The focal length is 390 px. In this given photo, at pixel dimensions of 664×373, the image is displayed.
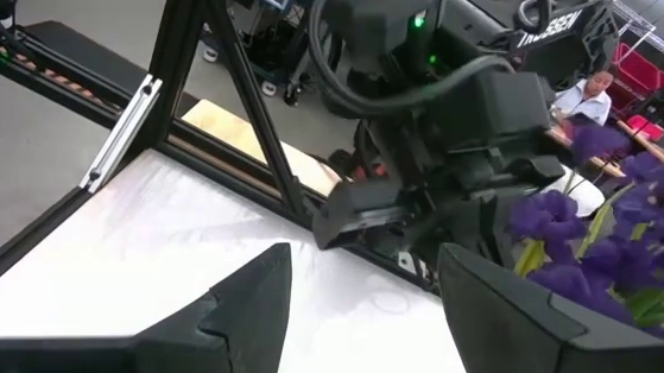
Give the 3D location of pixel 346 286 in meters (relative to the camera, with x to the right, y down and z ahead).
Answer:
(0.019, 0.135, 0.514)

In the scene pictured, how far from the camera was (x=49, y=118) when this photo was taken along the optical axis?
1.568 meters

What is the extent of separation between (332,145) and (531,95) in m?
2.362

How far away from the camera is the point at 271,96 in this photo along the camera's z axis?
8.636 ft

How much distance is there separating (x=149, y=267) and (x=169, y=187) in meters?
0.125

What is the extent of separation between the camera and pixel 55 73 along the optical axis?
0.513 metres

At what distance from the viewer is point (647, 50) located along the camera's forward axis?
388.7cm

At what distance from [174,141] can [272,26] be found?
7.581 feet

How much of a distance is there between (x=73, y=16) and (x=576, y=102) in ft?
11.584

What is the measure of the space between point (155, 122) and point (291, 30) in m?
2.407

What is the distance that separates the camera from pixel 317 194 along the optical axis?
60.0 centimetres

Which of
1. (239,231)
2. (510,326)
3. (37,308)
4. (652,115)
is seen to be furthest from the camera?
(652,115)

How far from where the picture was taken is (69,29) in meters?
2.020

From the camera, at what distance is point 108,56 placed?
79.38 inches

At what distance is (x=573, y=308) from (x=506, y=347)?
0.014 metres

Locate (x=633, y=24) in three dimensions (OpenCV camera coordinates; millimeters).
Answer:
(2906, -1563, 3701)

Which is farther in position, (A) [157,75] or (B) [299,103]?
(B) [299,103]

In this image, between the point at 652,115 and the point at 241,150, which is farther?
the point at 652,115

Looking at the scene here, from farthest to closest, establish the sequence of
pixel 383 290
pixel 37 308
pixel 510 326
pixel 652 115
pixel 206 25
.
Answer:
pixel 652 115
pixel 383 290
pixel 206 25
pixel 37 308
pixel 510 326

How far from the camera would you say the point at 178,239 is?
436mm

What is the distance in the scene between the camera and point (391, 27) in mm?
209

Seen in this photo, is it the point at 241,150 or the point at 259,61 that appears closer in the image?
the point at 241,150

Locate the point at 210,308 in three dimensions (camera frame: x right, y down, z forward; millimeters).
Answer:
(-21, 21, 66)
